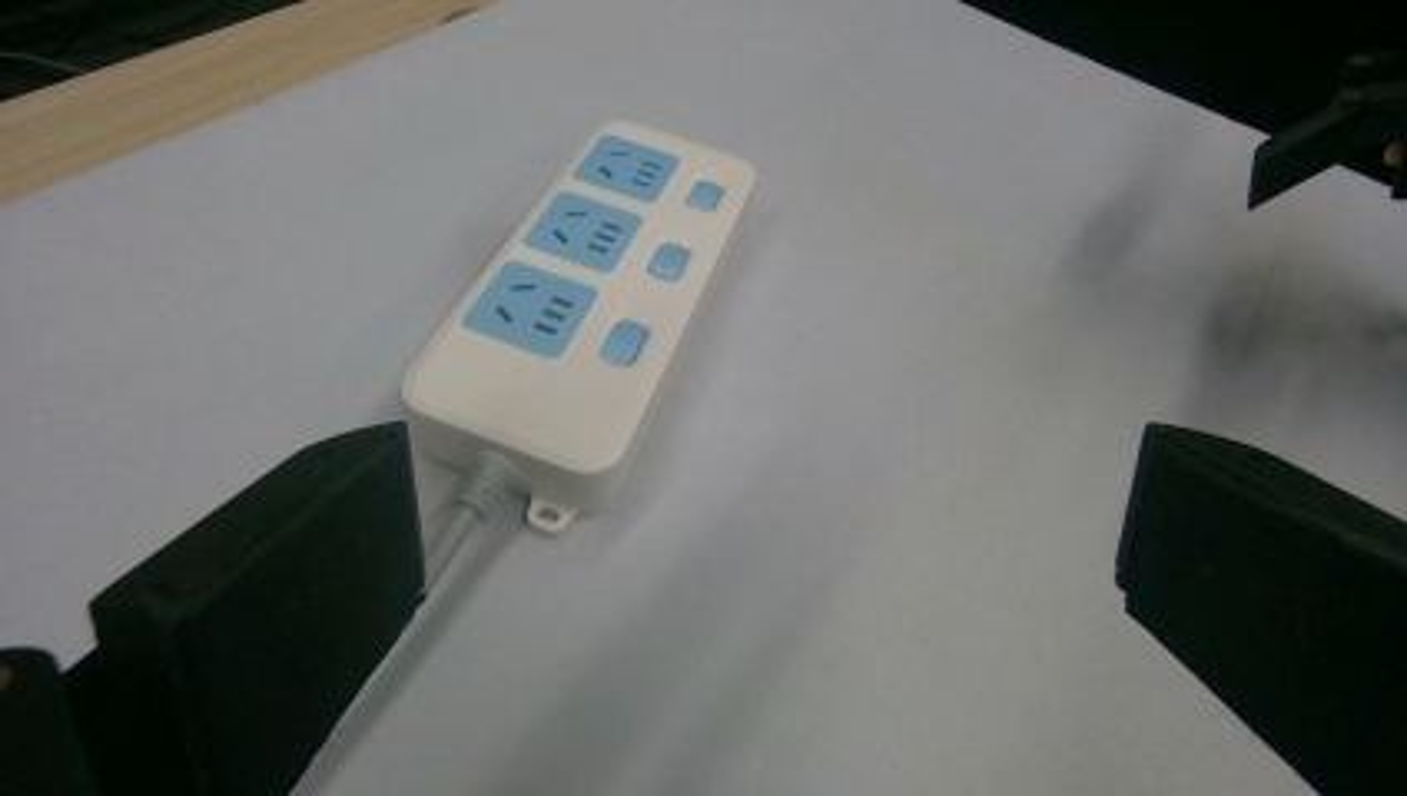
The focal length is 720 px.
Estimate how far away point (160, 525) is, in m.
0.21
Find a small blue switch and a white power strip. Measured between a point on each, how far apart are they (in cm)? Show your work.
Small blue switch: pixel (628, 336), depth ≈ 23.9 cm
White power strip: pixel (535, 376), depth ≈ 22.4 cm
Gap in the image plane ≈ 3.0 cm
Depth gap = 23.9 - 22.4 = 1.5 cm
Distance = √(gap in the image plane² + depth gap²) = √(3.0² + 1.5²) = 3.4 cm
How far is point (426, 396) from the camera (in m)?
0.21
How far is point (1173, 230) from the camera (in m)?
0.37
